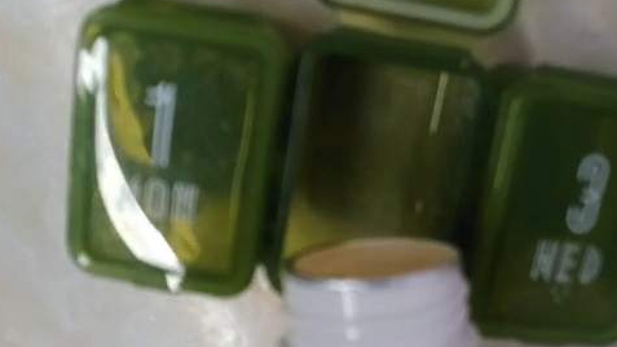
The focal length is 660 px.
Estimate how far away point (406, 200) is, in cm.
11.2
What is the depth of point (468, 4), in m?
0.088
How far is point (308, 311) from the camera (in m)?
0.074
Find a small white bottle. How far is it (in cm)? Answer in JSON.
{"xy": [382, 338], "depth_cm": 7.1}
